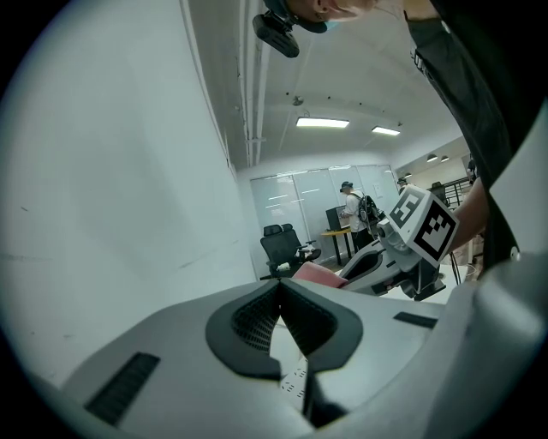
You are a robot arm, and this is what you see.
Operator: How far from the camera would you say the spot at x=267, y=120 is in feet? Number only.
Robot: 8.3
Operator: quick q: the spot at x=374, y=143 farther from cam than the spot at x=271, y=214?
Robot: yep
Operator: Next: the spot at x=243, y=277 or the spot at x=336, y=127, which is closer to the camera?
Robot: spot at x=243, y=277
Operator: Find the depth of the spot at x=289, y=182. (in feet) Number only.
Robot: 10.4
